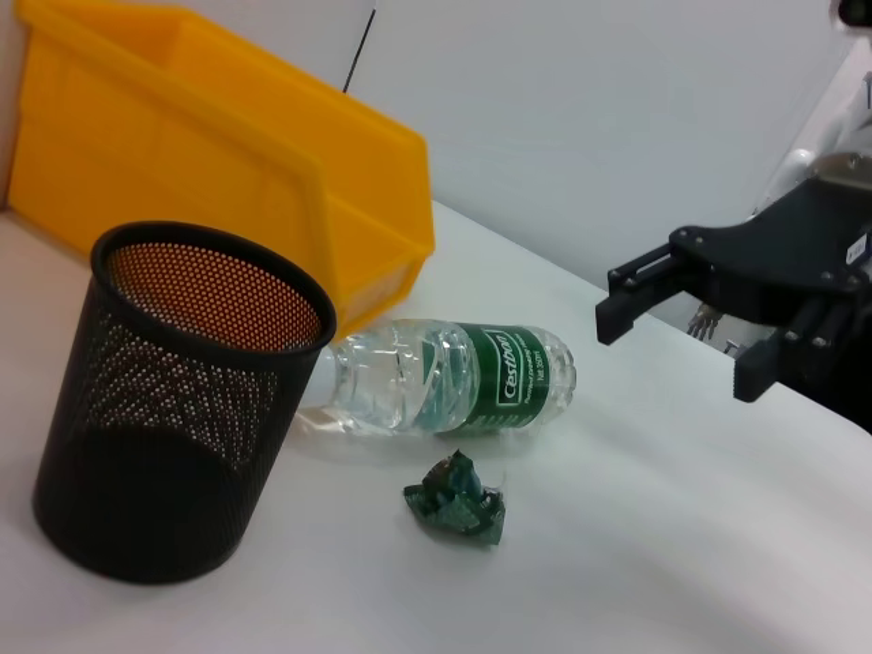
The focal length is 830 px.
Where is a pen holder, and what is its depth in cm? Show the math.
Position in the image: (123, 507)
Edge pixels: (143, 582), (227, 234)
Apparent size = sqrt((227 - 143)**2 + (582 - 234)**2) = 358 px
Real size ~ 13.2 cm
Depth = focal length * real size / apparent size = 830 * 13.2 / 358 = 30.6 cm
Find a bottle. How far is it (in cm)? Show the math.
Position in the image: (403, 375)
Edge pixels: (438, 322), (438, 432)
Apparent size = 432 - 322 = 110 px
Real size ~ 5.8 cm
Depth = focal length * real size / apparent size = 830 * 5.8 / 110 = 43.8 cm
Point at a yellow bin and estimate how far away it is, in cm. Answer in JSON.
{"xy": [158, 116], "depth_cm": 41.2}
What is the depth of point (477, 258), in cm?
74.2
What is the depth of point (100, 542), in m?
0.28
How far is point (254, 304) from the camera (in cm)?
33.1
